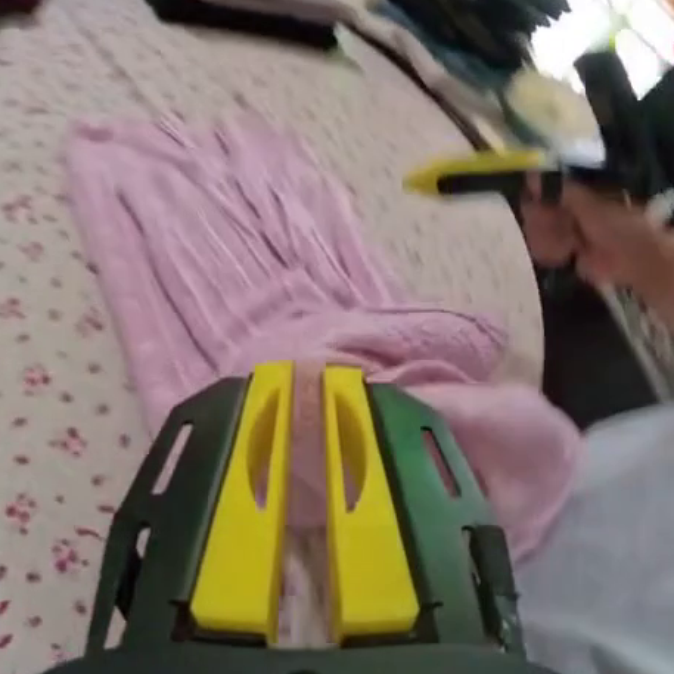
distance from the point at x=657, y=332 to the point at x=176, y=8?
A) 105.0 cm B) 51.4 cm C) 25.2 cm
A
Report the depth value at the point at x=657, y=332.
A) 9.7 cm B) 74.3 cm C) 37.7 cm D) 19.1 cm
B
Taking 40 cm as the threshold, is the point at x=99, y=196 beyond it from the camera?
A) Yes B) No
B
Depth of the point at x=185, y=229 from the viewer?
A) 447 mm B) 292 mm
B
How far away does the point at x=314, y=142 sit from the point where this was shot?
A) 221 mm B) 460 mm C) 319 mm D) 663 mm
B
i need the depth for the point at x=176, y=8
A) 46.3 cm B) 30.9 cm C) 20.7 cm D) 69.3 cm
A
